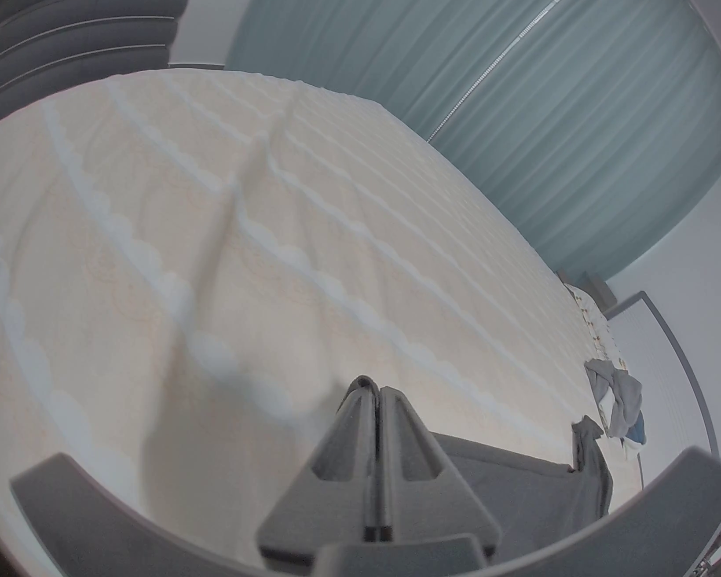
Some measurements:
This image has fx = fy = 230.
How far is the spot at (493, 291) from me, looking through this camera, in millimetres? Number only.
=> 309
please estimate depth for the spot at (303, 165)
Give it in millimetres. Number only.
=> 221
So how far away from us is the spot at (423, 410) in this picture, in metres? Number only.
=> 0.137
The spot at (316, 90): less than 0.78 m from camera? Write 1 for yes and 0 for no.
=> 1
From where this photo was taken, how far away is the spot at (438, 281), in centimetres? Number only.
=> 23.4
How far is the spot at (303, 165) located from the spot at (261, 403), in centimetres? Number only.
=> 22.3
